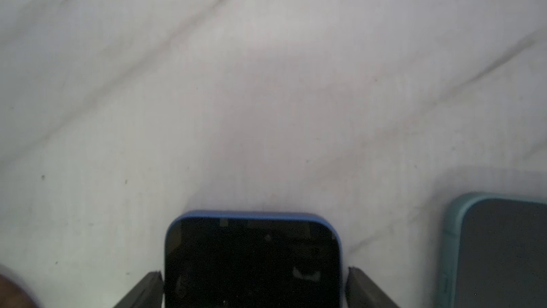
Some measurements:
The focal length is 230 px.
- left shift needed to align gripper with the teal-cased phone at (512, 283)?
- No.
